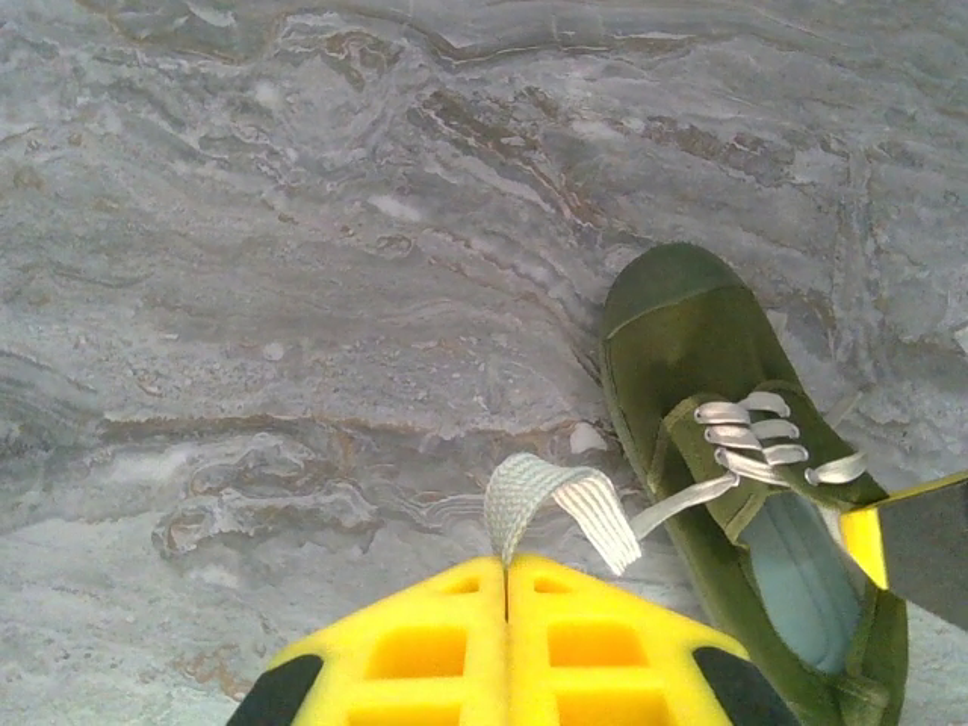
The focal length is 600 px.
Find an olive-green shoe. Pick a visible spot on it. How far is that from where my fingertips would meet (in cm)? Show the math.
Where the fingertips would meet: pixel (499, 587), depth ≈ 9.3 cm
Olive-green shoe: pixel (711, 404), depth ≈ 30.3 cm
Ahead = object depth - fingertip depth = 30.3 - 9.3 = 21.0 cm
Right of the fingertips ≈ 11.1 cm
Down from the fingertips ≈ -1.4 cm
Distance = √(ahead² + right² + down²) = √(21.0² + 11.1² + (-1.4)²) = 23.8 cm
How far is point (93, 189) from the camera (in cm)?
32.9
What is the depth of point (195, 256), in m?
0.329
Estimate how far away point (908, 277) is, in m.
0.428
